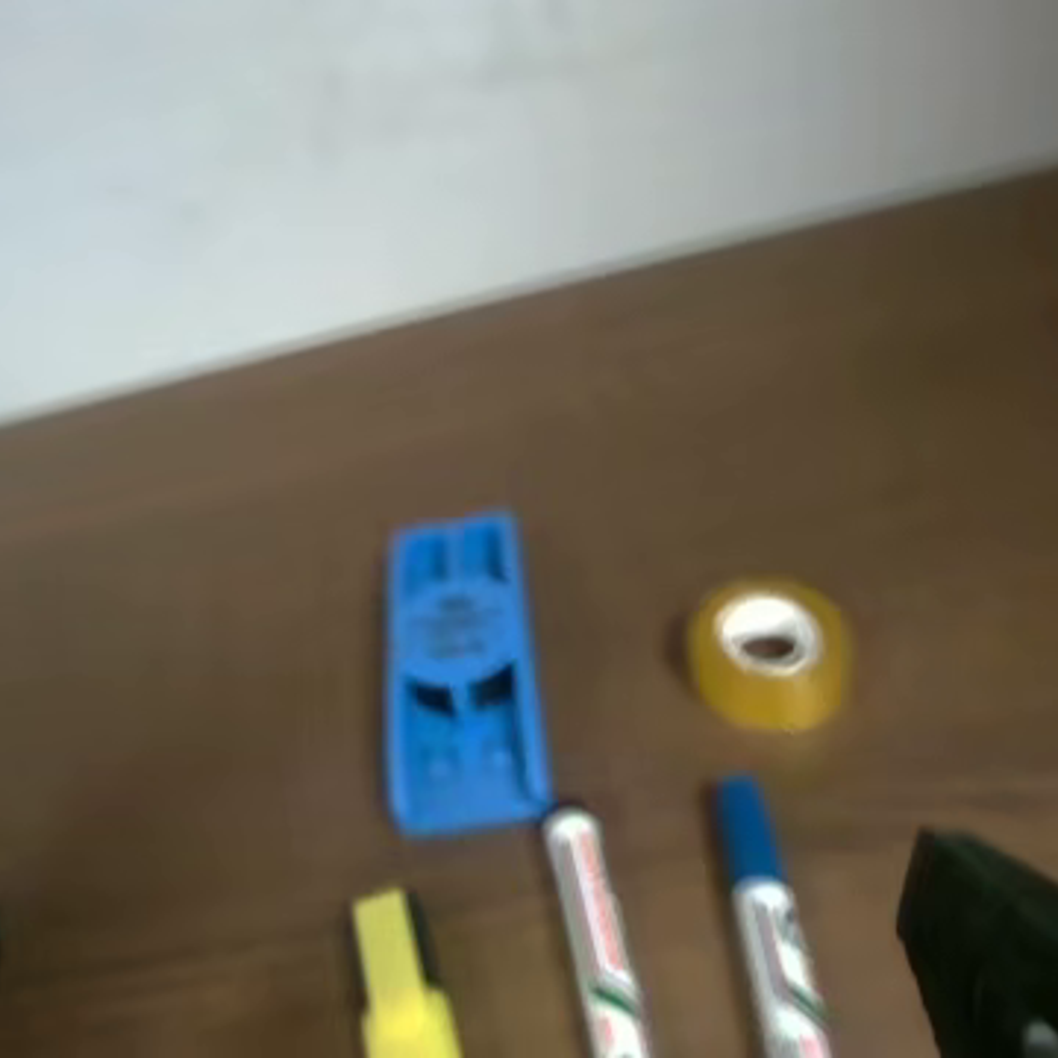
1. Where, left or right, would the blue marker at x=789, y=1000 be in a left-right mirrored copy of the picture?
Left
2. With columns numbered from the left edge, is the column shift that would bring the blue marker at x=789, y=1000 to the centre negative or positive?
Negative
